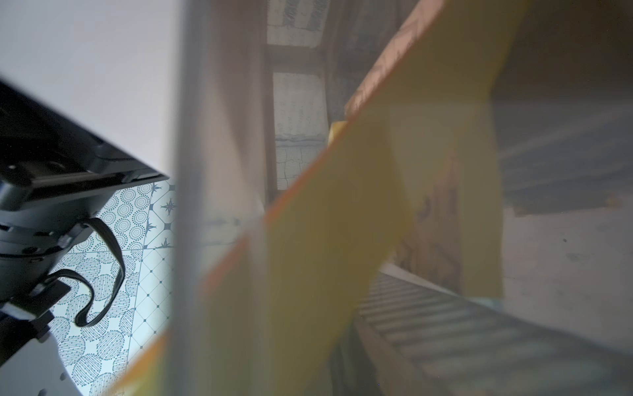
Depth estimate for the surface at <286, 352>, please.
Roughly 18.1cm.
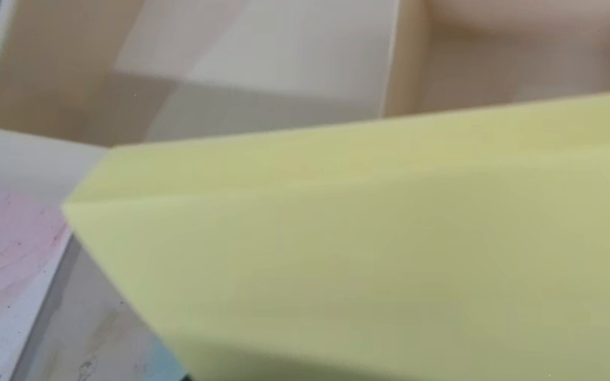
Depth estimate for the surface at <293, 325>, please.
Roughly 7.5cm.
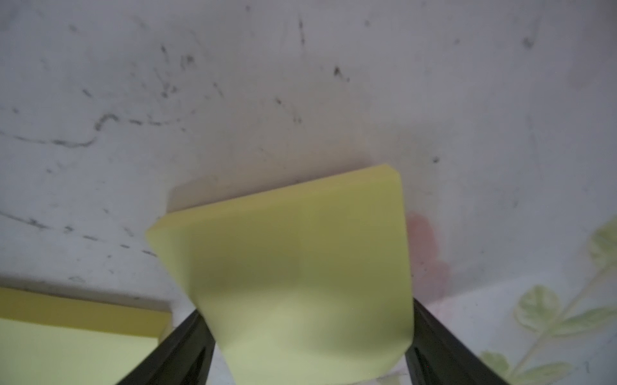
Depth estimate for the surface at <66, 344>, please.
Roughly 9.0cm.
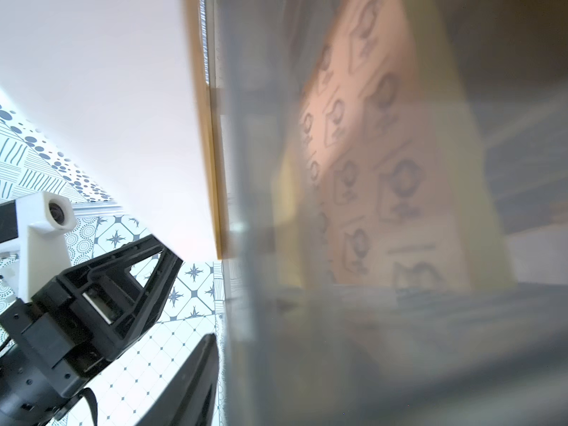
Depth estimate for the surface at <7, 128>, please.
Roughly 41.7cm.
